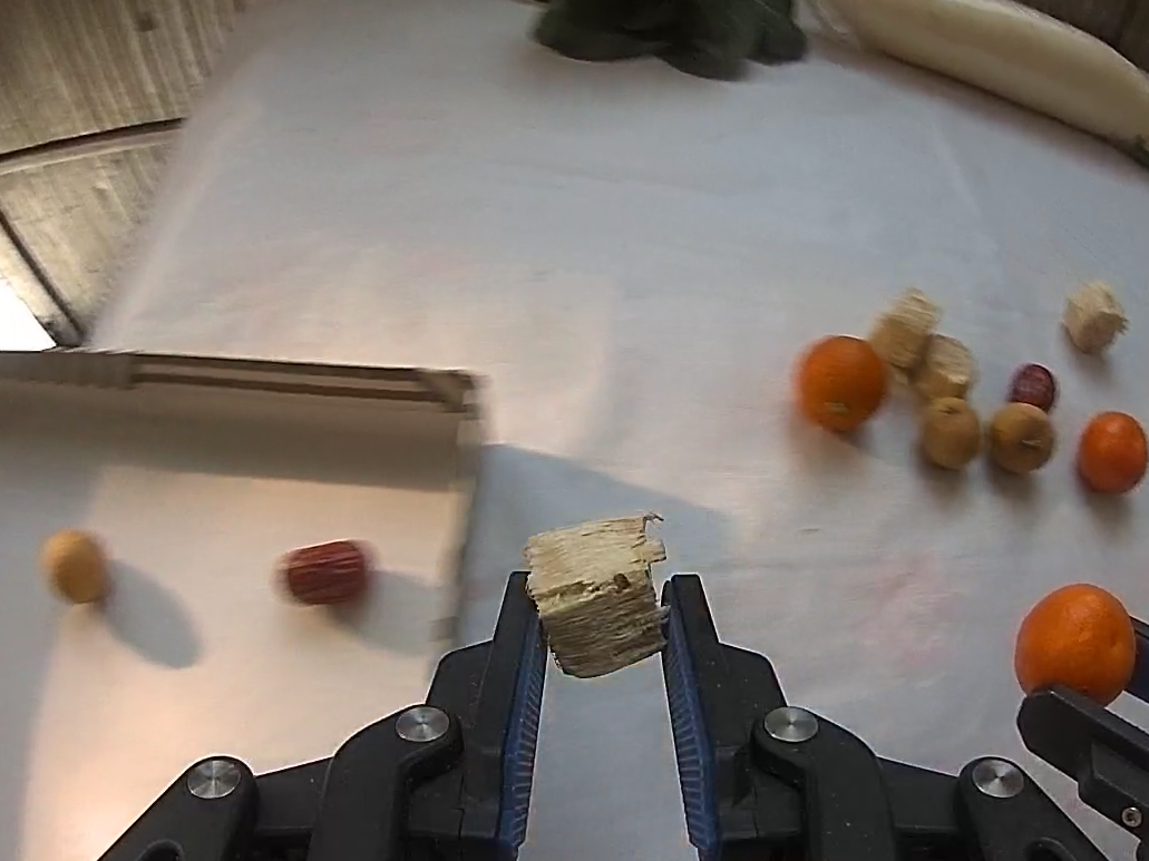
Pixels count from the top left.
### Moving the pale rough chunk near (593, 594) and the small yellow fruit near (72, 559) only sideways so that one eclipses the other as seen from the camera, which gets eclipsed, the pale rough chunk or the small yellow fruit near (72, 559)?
the small yellow fruit

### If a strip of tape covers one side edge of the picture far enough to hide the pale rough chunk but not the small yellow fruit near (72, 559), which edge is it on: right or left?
right

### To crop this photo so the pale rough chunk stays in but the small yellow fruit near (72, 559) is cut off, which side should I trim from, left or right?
left

